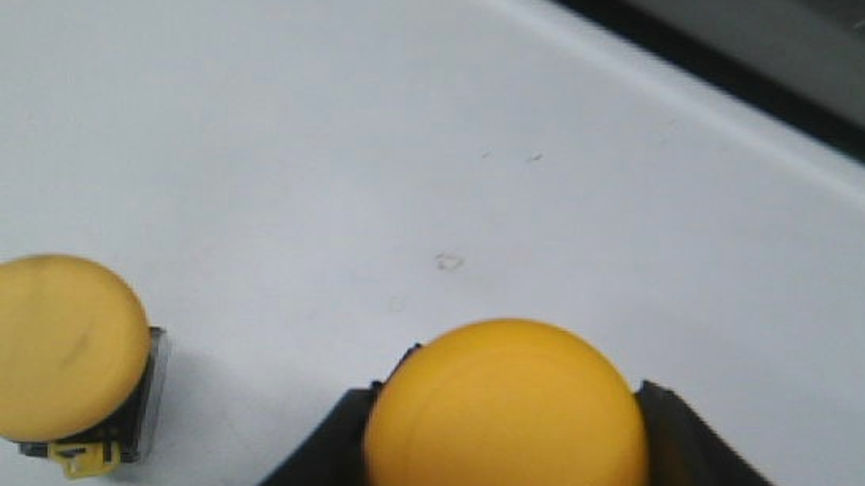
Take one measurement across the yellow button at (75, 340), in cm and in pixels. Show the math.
Actual span ~ 3.6 cm
Edges: (75, 257), (75, 432)
Span in pixels = 432 - 257 = 175 px
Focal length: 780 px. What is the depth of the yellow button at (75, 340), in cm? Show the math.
Distance = focal length * actual span / span in pixels = 780 * 3.6 / 175 = 16.0 cm
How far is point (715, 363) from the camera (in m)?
0.285
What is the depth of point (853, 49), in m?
0.282
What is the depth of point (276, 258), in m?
0.248
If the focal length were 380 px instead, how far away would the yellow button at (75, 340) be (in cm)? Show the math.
Distance = focal length * actual span / span in pixels = 380 * 3.6 / 175 = 7.8 cm
